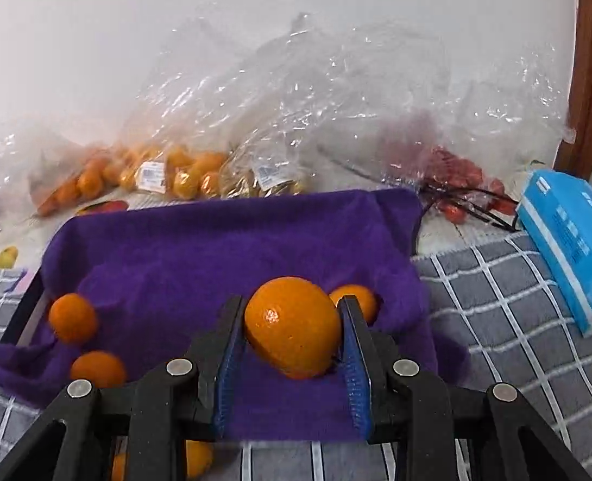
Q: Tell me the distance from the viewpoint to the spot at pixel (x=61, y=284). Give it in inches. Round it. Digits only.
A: 10
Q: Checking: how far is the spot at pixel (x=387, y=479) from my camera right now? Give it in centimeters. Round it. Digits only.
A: 15
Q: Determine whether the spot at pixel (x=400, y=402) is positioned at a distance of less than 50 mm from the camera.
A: No
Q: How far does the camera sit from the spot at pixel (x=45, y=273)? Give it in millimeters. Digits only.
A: 255
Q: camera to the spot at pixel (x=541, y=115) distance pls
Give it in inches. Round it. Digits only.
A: 12
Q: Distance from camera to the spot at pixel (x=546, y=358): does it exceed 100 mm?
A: Yes
